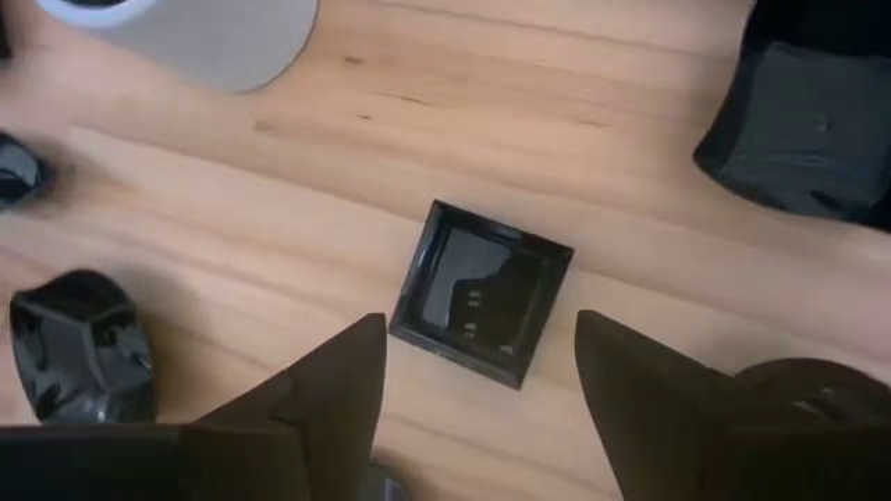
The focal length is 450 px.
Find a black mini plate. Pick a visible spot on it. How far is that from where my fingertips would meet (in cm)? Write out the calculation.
Where the fingertips would meet: pixel (486, 331), depth ≈ 10.9 cm
Black mini plate: pixel (487, 270), depth ≈ 20.0 cm
Ahead = object depth − fingertip depth = 20.0 − 10.9 = 9.1 cm
Right of the fingertips ≈ 0.9 cm
Down from the fingertips ≈ -1.1 cm
Distance = √(ahead² + right² + down²) = √(9.1² + 0.9² + (-1.1)²) = 9.2 cm
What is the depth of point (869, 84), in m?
0.158
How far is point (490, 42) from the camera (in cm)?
20.8
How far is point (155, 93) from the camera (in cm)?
25.3
